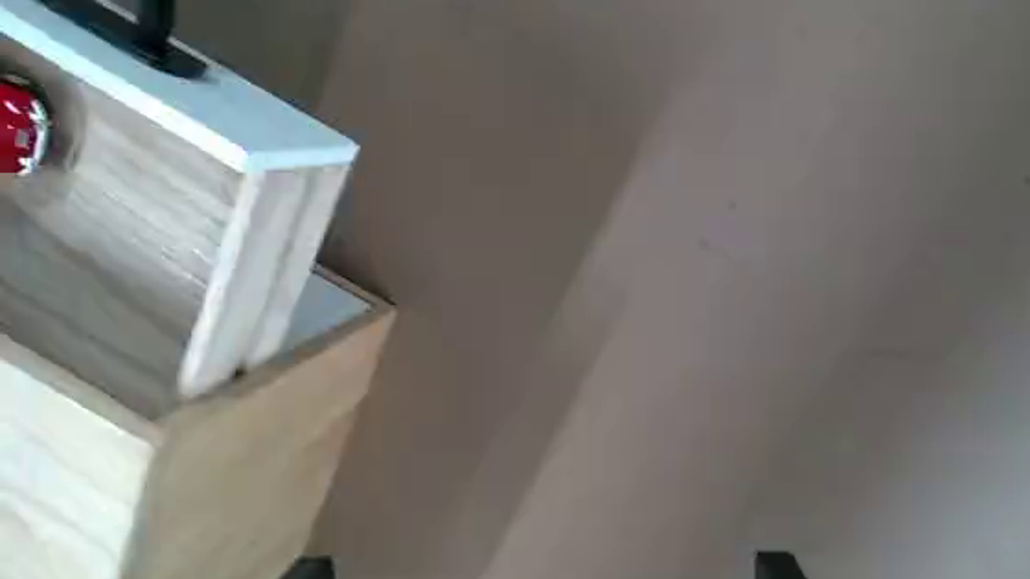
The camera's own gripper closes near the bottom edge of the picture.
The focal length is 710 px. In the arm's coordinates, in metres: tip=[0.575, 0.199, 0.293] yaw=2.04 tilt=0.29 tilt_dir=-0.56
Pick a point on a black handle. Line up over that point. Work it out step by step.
Black handle: at (144, 37)
Where the gripper would land: (696, 277)
Gap right in the picture: about -0.219 m
Gap up in the picture: about 0.127 m
Picture right, in the arm's axes = (cos(yaw), sin(yaw)) = (cos(2.04), sin(2.04)) = (-0.452, 0.892)
Picture up, in the arm's axes = (-sin(yaw), cos(yaw)) = (-0.892, -0.452)
Move = gap right * picture right + gap up * picture up = -0.219 * (-0.452, 0.892) + 0.127 * (-0.892, -0.452) = (-0.014, -0.253) m
Target = tip + move = (0.575, 0.199) + (-0.014, -0.253) = (0.561, -0.054) m
Distance to move = sqrt((-0.014)^2 + (-0.253)^2) = 0.253 m
Lined up already (within 0.02 m)? 0.253 >= 0.02, so no
